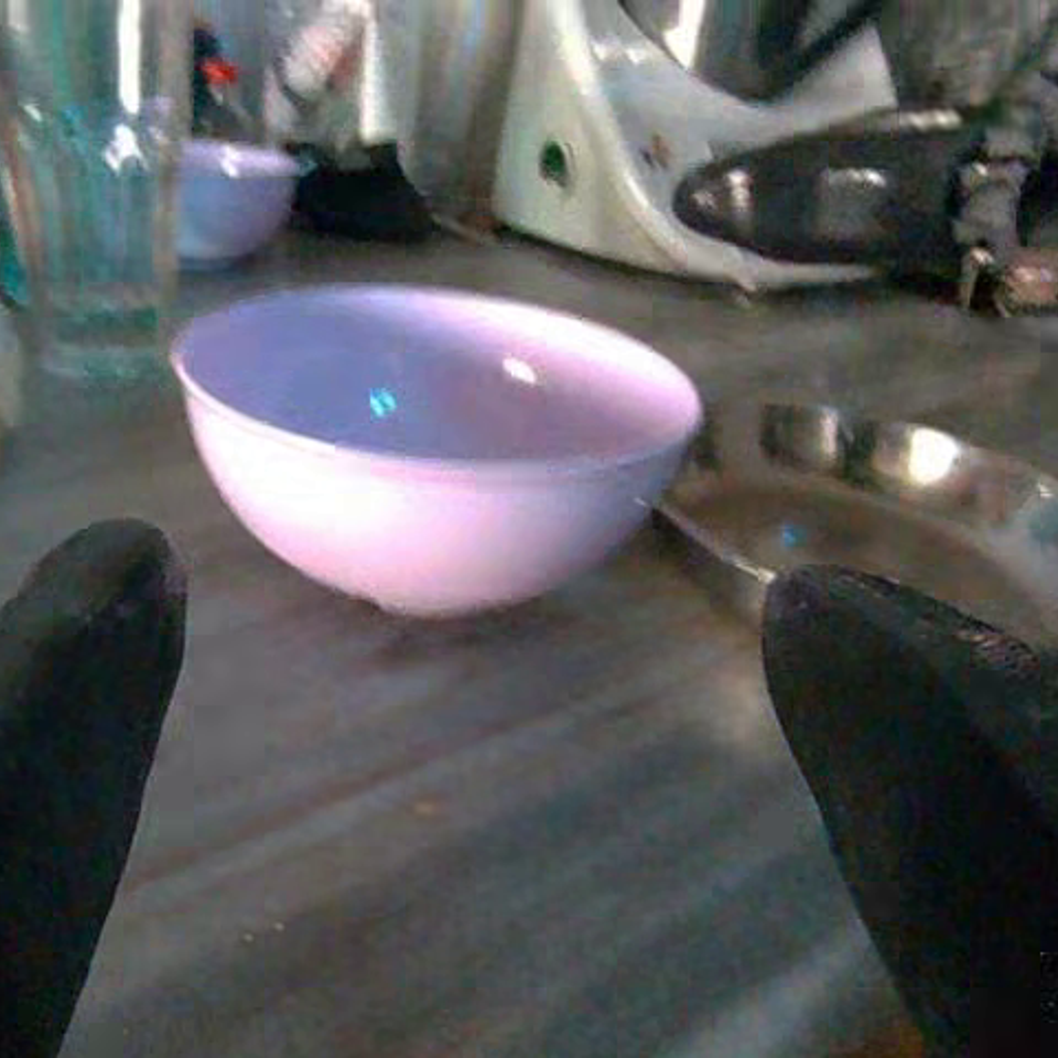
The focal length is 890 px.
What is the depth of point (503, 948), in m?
0.153
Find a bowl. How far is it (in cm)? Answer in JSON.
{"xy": [497, 430], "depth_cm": 29.8}
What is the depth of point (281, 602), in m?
0.237
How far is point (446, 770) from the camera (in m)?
0.189
